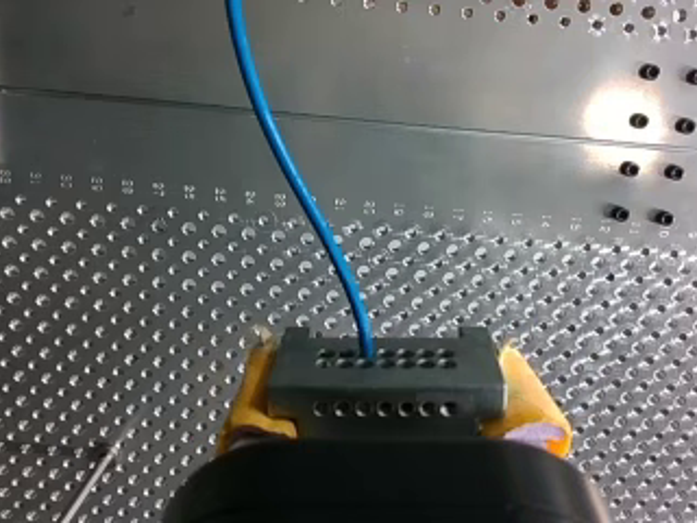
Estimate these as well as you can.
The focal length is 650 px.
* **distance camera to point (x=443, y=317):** 46.0cm
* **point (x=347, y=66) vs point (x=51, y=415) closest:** Point (x=347, y=66)
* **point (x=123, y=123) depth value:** 42.9cm
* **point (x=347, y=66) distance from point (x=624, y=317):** 25.6cm
